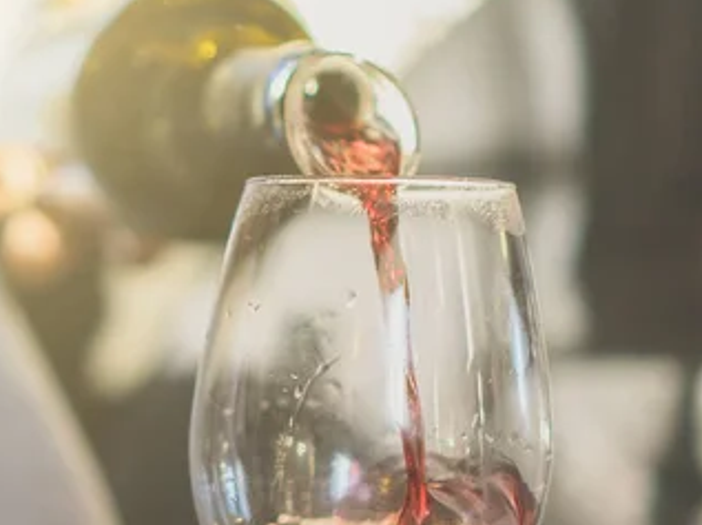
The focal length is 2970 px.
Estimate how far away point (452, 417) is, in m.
0.63
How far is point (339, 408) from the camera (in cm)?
63.3
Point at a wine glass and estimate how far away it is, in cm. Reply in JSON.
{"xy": [377, 484], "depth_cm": 63.5}
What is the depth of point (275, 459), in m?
0.64
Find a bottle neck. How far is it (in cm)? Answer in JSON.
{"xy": [308, 111], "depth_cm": 70.3}
